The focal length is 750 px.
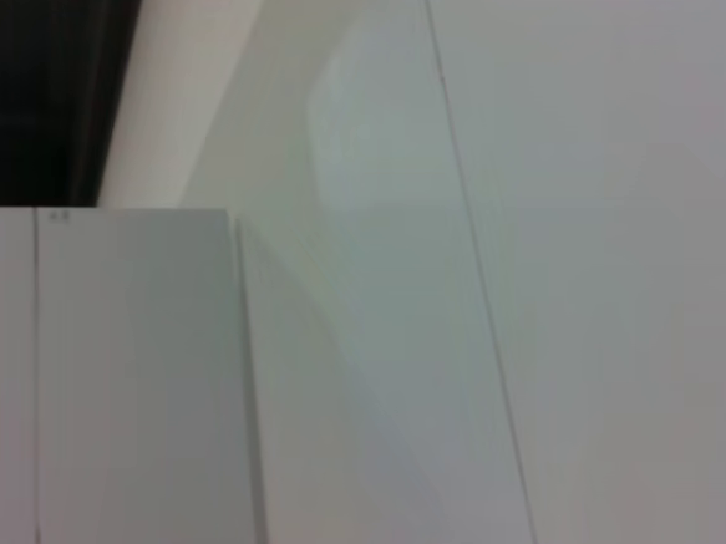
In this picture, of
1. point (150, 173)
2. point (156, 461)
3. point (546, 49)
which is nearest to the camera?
point (546, 49)

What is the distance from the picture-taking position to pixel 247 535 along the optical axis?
4.532ft

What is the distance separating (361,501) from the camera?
998 mm

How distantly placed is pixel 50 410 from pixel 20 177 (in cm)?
305.0

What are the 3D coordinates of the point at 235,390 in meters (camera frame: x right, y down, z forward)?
(-0.248, 0.232, 1.478)

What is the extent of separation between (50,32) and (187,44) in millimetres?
2488

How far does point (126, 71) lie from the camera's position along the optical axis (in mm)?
3029

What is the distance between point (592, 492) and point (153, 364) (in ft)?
3.402

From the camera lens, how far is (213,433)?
1.437 metres

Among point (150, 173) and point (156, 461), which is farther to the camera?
point (150, 173)

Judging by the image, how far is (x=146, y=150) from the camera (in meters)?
2.568

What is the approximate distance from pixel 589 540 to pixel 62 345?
1115mm

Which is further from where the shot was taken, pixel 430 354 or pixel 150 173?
pixel 150 173

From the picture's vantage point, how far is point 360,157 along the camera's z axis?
1009 mm

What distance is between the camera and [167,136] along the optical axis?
2247 mm

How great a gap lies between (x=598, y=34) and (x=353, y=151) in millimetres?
474

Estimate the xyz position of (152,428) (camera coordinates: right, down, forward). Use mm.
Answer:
(-391, 293, 1415)

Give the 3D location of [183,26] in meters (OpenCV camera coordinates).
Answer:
(-0.473, -0.649, 2.031)

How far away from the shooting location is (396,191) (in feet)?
3.001

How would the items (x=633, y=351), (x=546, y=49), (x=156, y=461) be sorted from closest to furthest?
(x=633, y=351)
(x=546, y=49)
(x=156, y=461)

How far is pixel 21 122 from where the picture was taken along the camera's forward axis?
407.5 centimetres

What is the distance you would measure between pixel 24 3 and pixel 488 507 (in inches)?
160.68

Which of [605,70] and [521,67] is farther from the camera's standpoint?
[521,67]
